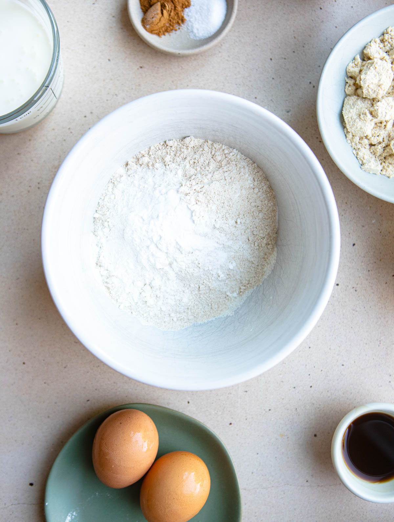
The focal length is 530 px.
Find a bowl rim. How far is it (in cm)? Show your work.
Pixel: (325, 283)
Edge pixels: (49, 289), (335, 206)
Apparent size = sqrt((335 - 49)^2 + (289 - 206)^2) = 298 px
Real size ≈ 19.4 cm
Distance from the camera = focal length * real size / apparent size = 530 * 19.4 / 298 = 34.5 cm
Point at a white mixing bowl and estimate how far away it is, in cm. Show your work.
Pixel: (263, 306)
Edge pixels: (85, 135), (294, 346)
Apparent size = sqrt((294 - 85)^2 + (346 - 135)^2) = 297 px
Real size ≈ 20.2 cm
Distance from the camera = focal length * real size / apparent size = 530 * 20.2 / 297 = 36.0 cm
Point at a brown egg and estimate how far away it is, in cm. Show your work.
Pixel: (124, 448)
Edge pixels: (108, 485), (140, 411)
Apparent size = sqrt((140 - 108)^2 + (485 - 411)^2) = 81 px
Real size ≈ 5.9 cm
Distance from the camera = focal length * real size / apparent size = 530 * 5.9 / 81 = 38.6 cm
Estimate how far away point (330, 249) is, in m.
0.349
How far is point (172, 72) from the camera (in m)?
0.429
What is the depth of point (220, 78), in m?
0.431
